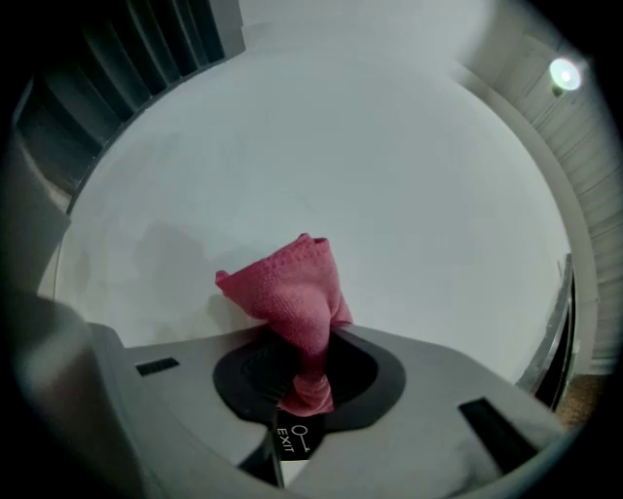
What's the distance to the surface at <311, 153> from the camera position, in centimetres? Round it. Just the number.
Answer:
16
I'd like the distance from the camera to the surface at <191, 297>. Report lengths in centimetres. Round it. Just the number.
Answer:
12
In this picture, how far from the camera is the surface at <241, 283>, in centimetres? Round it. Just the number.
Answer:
8
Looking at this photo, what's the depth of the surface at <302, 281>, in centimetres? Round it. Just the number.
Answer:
8
